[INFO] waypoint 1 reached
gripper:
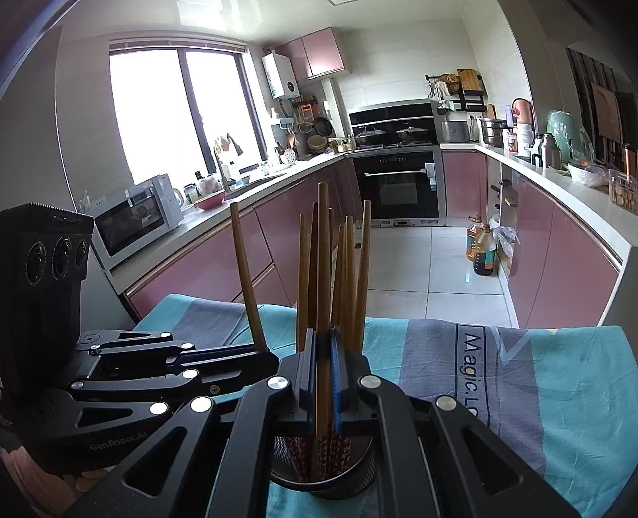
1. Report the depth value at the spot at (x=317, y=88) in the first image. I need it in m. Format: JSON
{"answer_m": 2.20}
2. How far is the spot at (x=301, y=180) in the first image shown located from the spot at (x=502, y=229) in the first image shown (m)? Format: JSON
{"answer_m": 1.35}
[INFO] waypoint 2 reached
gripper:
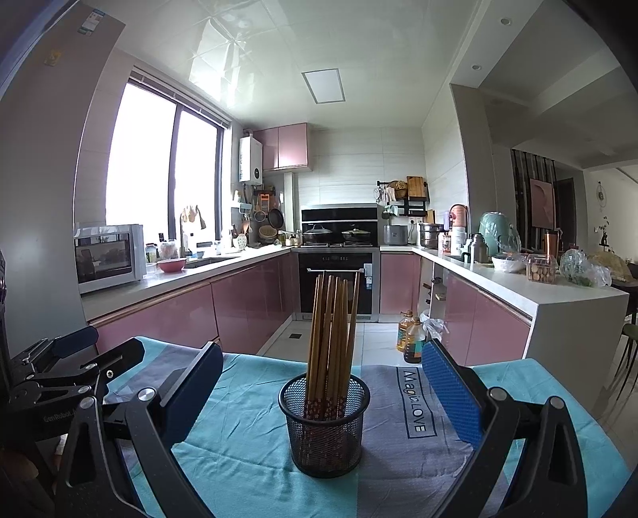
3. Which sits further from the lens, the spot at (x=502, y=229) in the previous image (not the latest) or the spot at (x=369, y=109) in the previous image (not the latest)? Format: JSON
{"answer": "spot at (x=369, y=109) in the previous image (not the latest)"}
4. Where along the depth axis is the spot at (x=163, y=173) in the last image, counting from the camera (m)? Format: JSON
{"answer_m": 1.50}
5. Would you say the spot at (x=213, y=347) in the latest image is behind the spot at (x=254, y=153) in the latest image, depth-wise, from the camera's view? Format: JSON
{"answer": false}
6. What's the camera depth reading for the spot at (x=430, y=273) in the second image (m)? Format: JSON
{"answer_m": 1.78}
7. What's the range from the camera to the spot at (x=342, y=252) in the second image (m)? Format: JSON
{"answer_m": 2.42}
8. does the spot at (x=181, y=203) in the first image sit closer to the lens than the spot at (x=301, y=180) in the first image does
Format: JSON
{"answer": true}
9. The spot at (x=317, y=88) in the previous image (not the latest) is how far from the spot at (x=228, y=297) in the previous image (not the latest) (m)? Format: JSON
{"answer_m": 2.56}
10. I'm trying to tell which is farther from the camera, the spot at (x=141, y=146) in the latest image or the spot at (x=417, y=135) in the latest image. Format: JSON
{"answer": "spot at (x=417, y=135) in the latest image"}
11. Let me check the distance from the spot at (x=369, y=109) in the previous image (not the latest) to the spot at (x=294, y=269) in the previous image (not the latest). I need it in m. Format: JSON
{"answer_m": 1.94}
